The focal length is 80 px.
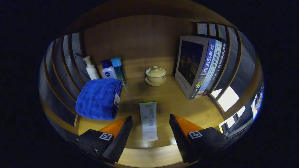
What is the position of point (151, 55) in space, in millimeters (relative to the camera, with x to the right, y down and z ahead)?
(9, -151, 340)

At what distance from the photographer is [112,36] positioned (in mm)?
245

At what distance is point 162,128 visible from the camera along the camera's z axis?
185mm

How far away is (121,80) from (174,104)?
25.2cm

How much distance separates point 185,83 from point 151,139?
256mm

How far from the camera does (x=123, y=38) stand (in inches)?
10.36

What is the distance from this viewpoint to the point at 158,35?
0.904ft

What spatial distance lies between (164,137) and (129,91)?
24.5 centimetres

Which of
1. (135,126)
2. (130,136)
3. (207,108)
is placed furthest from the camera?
(207,108)

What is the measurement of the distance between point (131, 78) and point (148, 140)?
33.6cm

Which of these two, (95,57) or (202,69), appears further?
(95,57)

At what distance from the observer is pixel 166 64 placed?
379mm

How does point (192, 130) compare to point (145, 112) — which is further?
point (145, 112)

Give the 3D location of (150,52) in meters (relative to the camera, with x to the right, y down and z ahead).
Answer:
(0.003, -0.163, 0.330)

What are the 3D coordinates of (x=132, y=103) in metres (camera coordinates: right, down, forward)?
(-0.063, 0.079, 0.270)

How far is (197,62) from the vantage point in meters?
0.196

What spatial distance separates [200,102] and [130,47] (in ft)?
1.289

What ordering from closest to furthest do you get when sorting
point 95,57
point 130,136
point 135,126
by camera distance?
point 130,136
point 135,126
point 95,57

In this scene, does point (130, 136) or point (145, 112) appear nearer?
point (130, 136)

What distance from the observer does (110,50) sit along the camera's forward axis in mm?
291

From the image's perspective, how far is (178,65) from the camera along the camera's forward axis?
12.96 inches

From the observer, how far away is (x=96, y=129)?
165mm

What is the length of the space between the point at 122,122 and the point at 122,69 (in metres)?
0.307
